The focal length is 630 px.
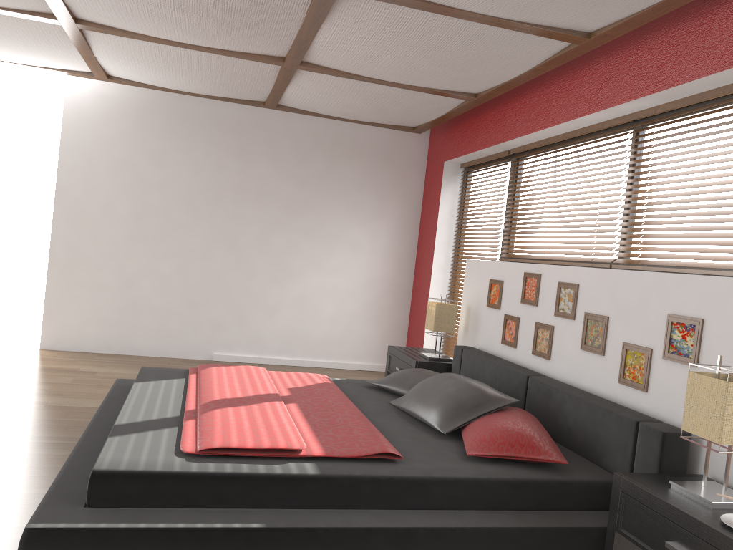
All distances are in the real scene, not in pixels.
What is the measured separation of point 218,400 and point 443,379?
118 centimetres

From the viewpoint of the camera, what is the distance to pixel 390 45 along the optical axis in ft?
11.8

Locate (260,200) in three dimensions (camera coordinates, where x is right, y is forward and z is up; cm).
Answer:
(-100, 604, 70)

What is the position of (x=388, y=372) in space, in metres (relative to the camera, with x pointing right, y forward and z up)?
(0.18, 5.21, -0.80)

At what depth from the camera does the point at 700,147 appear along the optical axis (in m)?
3.18

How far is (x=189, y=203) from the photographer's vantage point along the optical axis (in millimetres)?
5876

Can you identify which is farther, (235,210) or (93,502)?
(235,210)

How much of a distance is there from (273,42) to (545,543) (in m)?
3.10

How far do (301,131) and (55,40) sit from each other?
2.33 meters

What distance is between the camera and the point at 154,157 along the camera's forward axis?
5781 mm

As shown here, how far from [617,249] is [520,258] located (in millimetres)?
1199

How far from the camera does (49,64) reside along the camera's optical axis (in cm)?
497

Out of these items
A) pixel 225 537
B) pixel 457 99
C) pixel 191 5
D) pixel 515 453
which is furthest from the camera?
pixel 457 99

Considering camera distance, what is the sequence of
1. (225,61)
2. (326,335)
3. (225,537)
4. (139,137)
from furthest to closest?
1. (326,335)
2. (139,137)
3. (225,61)
4. (225,537)

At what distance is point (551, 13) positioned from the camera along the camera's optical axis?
299 cm

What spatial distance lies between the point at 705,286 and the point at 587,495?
99 cm

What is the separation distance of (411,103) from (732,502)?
141 inches

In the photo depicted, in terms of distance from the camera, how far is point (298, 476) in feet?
7.57

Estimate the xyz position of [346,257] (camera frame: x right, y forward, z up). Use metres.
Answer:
(-0.20, 6.28, 0.17)

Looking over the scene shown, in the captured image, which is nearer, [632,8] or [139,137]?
[632,8]

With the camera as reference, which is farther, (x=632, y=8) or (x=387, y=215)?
(x=387, y=215)

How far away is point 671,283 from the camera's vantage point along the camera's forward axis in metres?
2.80

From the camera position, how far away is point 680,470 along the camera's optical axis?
99.6 inches
